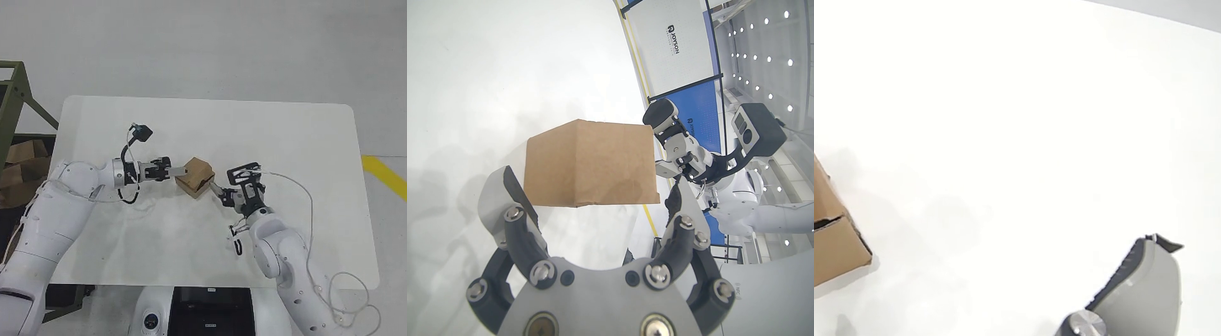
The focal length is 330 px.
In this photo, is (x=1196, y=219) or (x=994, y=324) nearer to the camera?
(x=994, y=324)

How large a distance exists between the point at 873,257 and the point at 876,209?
0.04 metres

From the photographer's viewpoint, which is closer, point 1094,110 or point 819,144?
point 819,144

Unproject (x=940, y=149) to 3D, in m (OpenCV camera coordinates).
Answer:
(-0.061, -0.015, 0.264)

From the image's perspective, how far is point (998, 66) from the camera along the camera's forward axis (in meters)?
0.31

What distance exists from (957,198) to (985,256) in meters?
0.05

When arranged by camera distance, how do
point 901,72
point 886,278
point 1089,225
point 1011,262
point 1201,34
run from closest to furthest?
point 886,278, point 1011,262, point 1089,225, point 901,72, point 1201,34

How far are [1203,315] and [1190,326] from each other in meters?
0.01

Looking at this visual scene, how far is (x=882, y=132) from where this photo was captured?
26.3 cm

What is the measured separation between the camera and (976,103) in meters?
0.29

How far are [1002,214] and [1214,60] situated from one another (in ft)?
0.77

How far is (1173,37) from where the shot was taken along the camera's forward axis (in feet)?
1.15

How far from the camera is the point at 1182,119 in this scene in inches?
12.20

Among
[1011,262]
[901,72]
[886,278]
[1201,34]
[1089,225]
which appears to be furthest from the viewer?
[1201,34]

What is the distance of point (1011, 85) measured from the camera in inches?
11.91

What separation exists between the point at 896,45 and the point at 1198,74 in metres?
0.26

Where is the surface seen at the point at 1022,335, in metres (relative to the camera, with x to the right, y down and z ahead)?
(0.005, 0.107, 0.210)

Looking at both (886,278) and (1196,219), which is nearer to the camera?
(886,278)

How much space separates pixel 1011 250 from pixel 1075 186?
70 millimetres

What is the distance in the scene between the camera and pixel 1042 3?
0.35 m

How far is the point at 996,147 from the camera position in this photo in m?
0.27

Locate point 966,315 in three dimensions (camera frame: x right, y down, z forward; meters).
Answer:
(-0.032, 0.096, 0.209)

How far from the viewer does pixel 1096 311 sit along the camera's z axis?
8.0cm
